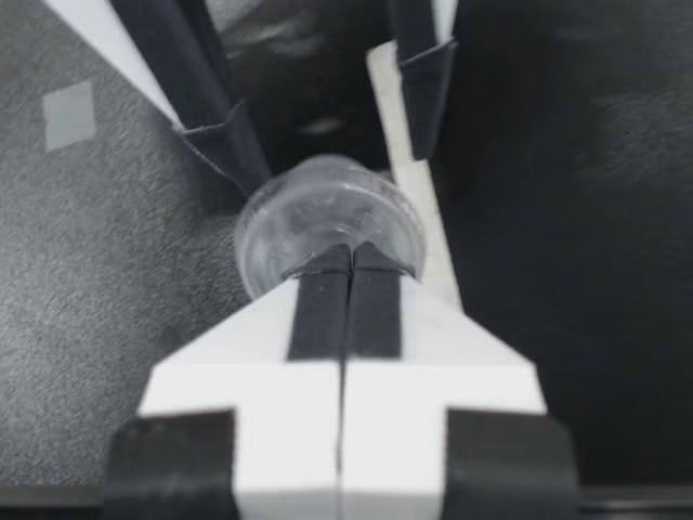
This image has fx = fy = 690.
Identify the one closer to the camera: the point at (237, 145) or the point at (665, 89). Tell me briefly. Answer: The point at (237, 145), it seems.
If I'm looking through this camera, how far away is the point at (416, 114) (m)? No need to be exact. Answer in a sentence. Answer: I'd say 0.16 m.
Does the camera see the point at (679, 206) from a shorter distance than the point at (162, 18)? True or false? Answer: False
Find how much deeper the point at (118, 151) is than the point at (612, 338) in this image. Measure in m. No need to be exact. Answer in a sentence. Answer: It's 0.05 m farther away.
